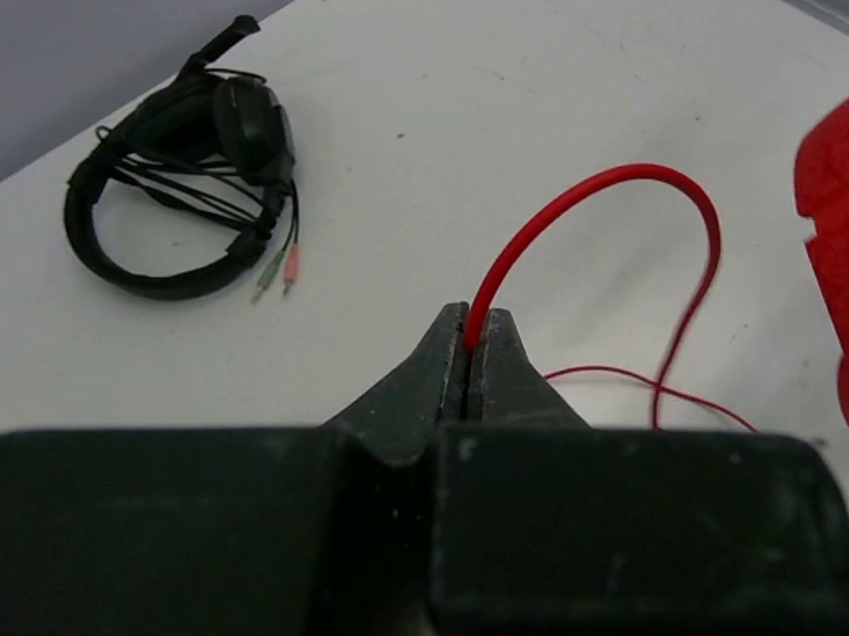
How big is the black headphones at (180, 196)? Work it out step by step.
True size: about 18.8 cm
Opposite edges: (90, 270), (285, 111)
Size in pixels = sqrt((285 - 90)^2 + (270 - 111)^2) = 252 px
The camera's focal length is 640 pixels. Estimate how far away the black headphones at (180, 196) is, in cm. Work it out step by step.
Depth = focal length * true size / size in pixels = 640 * 18.8 / 252 = 47.7 cm
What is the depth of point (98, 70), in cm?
56.4
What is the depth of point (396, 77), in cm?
60.9
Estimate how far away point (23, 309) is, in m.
0.493
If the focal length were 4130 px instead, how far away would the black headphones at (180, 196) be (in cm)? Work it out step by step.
Depth = focal length * true size / size in pixels = 4130 * 18.8 / 252 = 308.1 cm
